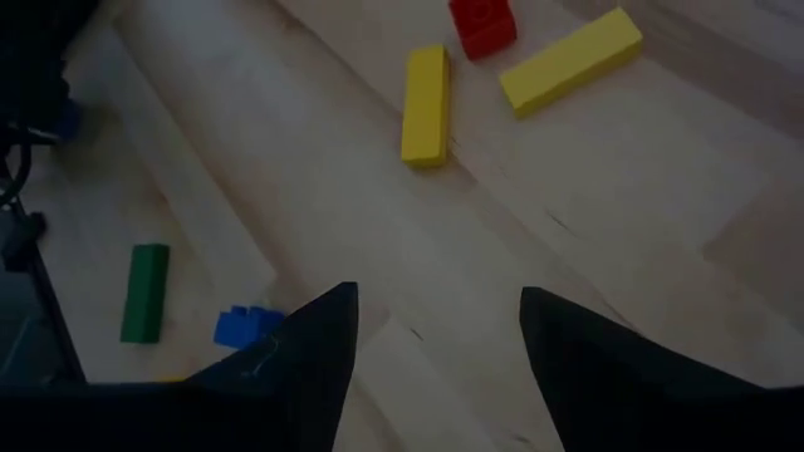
> If a robot told to pick up whichever of the small red brick at 484,23 or the green bar at 148,291 is on the left grabbed the wrong one, which did it grab?
the small red brick
> Measuring x from the photo's centre, increasing to the left, is the green bar at 148,291's horizontal error positive or negative?
positive
> After mirroring the image left-to-right, which would appear higher, the small red brick at 484,23 or the green bar at 148,291?
the small red brick
